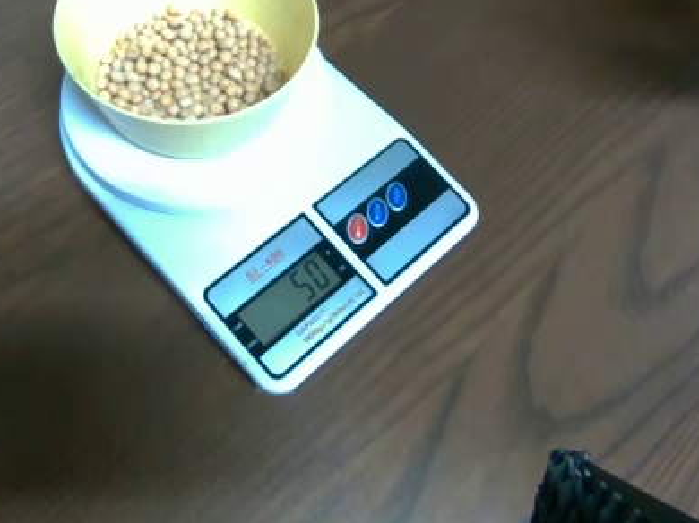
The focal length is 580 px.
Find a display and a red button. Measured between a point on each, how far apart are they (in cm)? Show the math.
Display: pixel (309, 282), depth: about 28.2 cm
Red button: pixel (357, 222), depth: about 29.5 cm
Gap across the image: about 3.9 cm
Depth gap = 29.5 - 28.2 = 1.3 cm
Distance = sqrt(gap across the image^2 + depth gap^2) = sqrt(3.9^2 + 1.3^2) = 4.1 cm
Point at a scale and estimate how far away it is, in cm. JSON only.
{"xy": [293, 228], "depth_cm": 28.9}
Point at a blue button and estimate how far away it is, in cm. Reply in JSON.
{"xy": [396, 192], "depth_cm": 30.2}
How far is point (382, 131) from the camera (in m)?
0.313
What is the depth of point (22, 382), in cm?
27.5
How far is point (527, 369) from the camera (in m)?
0.288
